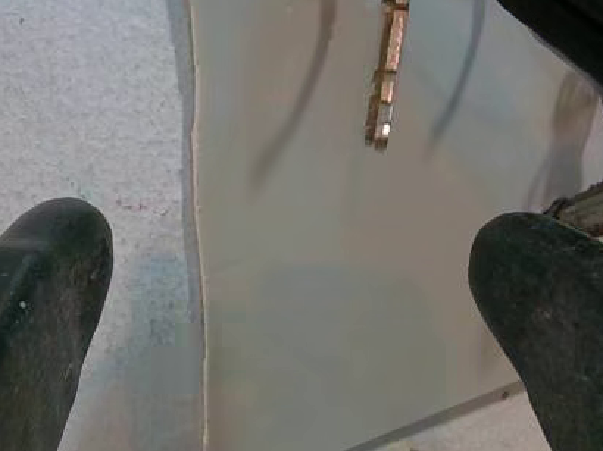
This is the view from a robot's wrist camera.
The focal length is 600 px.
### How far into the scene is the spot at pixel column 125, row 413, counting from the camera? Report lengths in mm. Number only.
170

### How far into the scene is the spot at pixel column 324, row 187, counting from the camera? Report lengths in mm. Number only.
180

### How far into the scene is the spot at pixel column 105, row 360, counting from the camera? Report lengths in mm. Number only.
162

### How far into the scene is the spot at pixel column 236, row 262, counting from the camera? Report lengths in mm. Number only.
174

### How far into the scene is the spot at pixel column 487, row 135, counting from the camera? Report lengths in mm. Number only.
206

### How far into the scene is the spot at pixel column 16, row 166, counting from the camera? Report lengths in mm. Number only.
137

